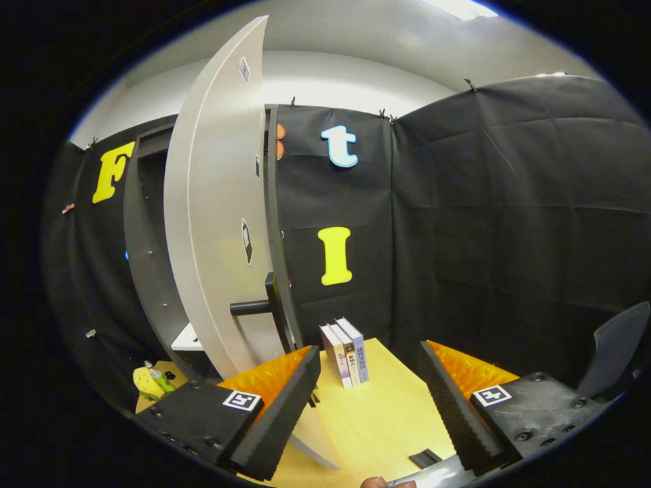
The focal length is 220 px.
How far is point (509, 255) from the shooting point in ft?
1.85

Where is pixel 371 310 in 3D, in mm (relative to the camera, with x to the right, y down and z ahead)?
(222, 387, 1056)

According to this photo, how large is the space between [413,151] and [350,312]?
94.6 cm

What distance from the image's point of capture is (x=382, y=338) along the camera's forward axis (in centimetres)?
109.2

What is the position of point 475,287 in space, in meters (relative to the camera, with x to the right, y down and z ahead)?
(0.570, 0.193, 0.701)

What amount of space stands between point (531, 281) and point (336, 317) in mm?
851

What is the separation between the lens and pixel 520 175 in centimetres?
48.7

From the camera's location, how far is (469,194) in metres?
0.70

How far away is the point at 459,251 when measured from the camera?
763 millimetres

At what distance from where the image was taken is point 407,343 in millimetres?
1023

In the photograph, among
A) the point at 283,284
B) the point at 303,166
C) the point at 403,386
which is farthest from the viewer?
the point at 303,166

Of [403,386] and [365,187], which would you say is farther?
[365,187]

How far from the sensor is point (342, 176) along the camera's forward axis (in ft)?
3.15

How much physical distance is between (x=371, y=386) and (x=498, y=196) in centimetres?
86.1

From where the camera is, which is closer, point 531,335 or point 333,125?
point 531,335

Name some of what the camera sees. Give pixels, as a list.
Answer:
- white shelf (188,339)
- dark bar handle (266,306)
- shoe cabinet (147,272)
- small bottle (165,383)
- yellow wooden tabletop (368,421)

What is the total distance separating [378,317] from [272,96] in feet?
4.62

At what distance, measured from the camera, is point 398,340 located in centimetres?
107.3
